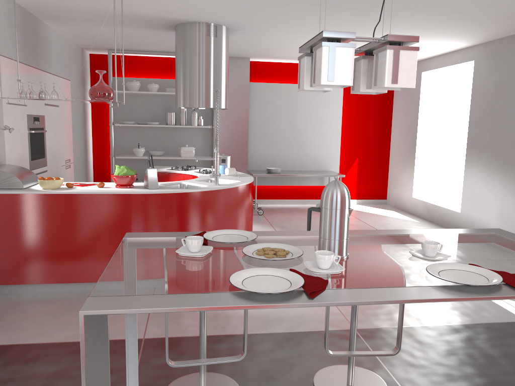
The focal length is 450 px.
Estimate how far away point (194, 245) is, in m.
1.546
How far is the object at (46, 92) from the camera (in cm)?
385.5
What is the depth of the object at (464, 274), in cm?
137.7
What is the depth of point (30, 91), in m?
3.687
